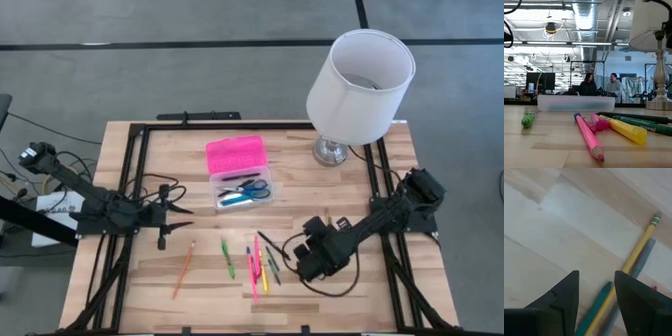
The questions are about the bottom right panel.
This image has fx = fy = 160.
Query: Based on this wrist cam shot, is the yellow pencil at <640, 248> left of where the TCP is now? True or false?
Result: False
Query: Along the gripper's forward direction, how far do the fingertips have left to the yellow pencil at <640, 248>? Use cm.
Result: 7.7 centimetres
